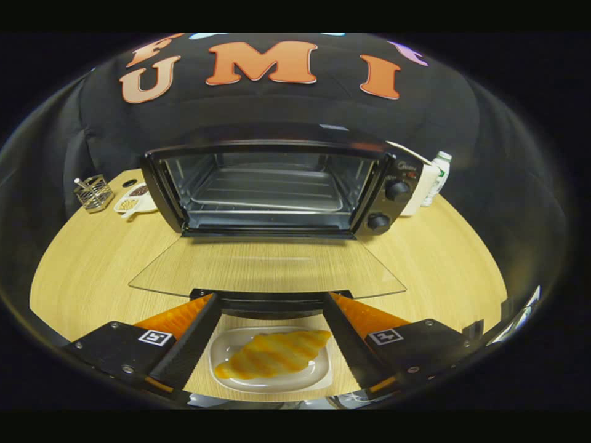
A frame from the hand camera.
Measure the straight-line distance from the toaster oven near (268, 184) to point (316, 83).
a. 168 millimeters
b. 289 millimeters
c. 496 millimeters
c
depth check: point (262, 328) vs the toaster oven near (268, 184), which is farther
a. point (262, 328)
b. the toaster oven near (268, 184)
b
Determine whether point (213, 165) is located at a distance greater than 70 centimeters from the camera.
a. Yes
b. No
b
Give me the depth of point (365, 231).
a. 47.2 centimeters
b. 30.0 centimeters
b
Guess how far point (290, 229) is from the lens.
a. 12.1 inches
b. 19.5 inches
a
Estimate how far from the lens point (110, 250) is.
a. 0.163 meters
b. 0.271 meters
b
